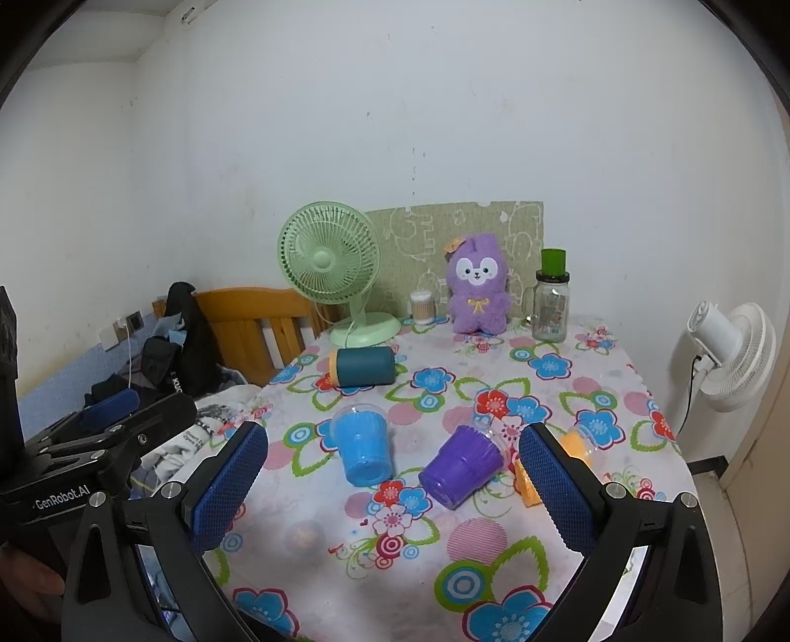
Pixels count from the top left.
Which horizontal direction in the image must a gripper holding the purple plush toy go to deliver it to the blue cup at pixel (358, 428), right or left? Answer: left
Sweeping the gripper from the image's right edge toward its left edge, which object does it meet first, the purple plush toy or the blue cup at pixel (358, 428)? Answer: the purple plush toy
Suppose a laser rangefinder on the camera measures both. Which reflection returns later, the purple plush toy or the blue cup at pixel (358, 428)? Answer: the purple plush toy
Explaining to a person looking back at the camera: is the green fan on their right or left relative to the purple cup at pixel (467, 460)? Answer: right
